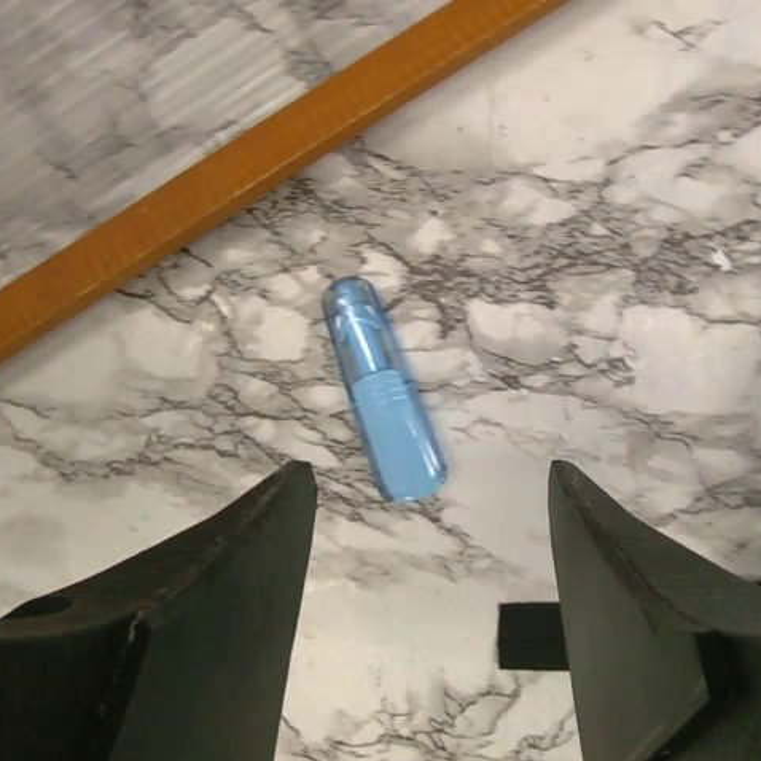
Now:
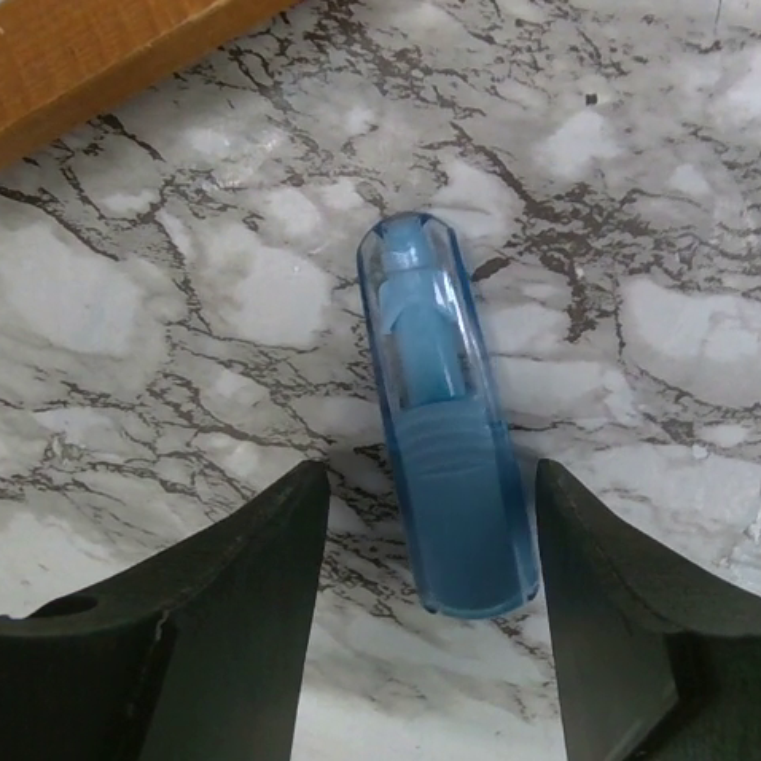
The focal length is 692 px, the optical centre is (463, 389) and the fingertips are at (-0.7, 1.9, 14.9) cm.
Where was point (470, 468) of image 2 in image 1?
[397, 411]
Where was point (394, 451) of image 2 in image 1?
[353, 409]
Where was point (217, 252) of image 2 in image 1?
[244, 312]
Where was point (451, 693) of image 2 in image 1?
[404, 567]
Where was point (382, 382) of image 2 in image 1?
[343, 373]
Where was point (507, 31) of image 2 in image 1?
[387, 185]
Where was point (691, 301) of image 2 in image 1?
[503, 308]
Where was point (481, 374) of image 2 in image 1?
[397, 361]
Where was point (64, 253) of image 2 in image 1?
[159, 323]
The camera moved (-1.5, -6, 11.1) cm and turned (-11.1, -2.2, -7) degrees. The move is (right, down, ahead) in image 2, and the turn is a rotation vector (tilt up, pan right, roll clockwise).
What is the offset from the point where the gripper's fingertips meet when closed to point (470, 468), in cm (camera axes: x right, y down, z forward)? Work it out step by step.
Match in image 1: (397, 411)
Lens distortion: small
Corrected for the turn = (397, 411) rotated by (11.1, 2.2, 7) degrees = (429, 270)
Shift in y = 270 - 468 = -198 px
Pixels from centre = 270 - 389 = -119 px
Depth = (focal length × move down - pixels from centre × move ahead) / shift = (692 × (-6) - (-119) × 11.1) / (-198) = (-4152 - (-1320.9)) / (-198) = -2831.1 / (-198) = 14.3 cm
Right of the camera = (x - centre x) × depth / focal length = (470 - 463) × 14.3 / 692 = 0.1 cm
Down from the camera = (y - centre y) × depth / focal length = (468 - 389) × 14.3 / 692 = 1.6 cm
From the fingertips = (right, down, depth) - fingertips = (0.1, 1.6, 14.3) - (-0.7, 1.9, 14.9) = (0.8, -0.3, -0.6) cm
Between the fingers? yes
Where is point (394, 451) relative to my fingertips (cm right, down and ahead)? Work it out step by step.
Match in image 1: (353, 409)
Lens distortion: small
Corrected for the turn = (353, 409) rotated by (11.1, 2.2, 7) degrees = (385, 262)
Shift in y = 262 - 451 = -189 px
Pixels from centre = 262 - 389 = -127 px
Depth = (focal length × move down - pixels from centre × move ahead) / shift = (692 × (-6) - (-127) × 11.1) / (-189) = (-4152 - (-1409.7)) / (-189) = -2742.3 / (-189) = 14.5 cm
Right of the camera = (x - centre x) × depth / focal length = (394 - 463) × 14.5 / 692 = -1.4 cm
Down from the camera = (y - centre y) × depth / focal length = (451 - 389) × 14.5 / 692 = 1.3 cm
From the fingertips = (right, down, depth) - fingertips = (-1.4, 1.3, 14.5) - (-0.7, 1.9, 14.9) = (-0.7, -0.6, -0.4) cm
Between the fingers? yes
